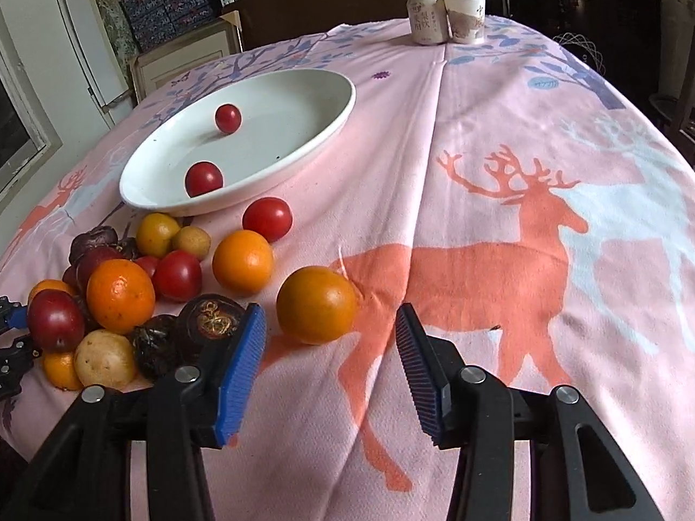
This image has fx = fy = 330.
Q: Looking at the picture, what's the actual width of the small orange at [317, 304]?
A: ~38 millimeters
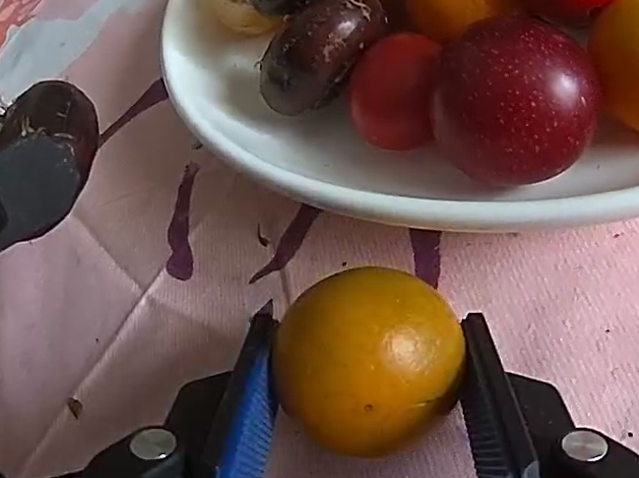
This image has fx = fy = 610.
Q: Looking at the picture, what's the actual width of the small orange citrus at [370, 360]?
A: ~34 millimeters
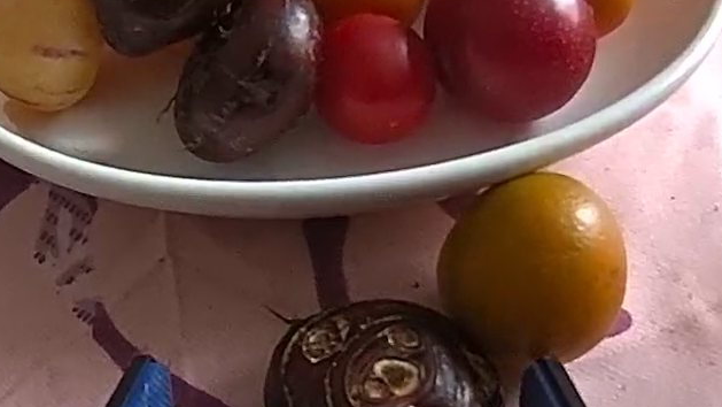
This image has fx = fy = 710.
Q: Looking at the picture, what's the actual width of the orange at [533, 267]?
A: ~35 millimeters
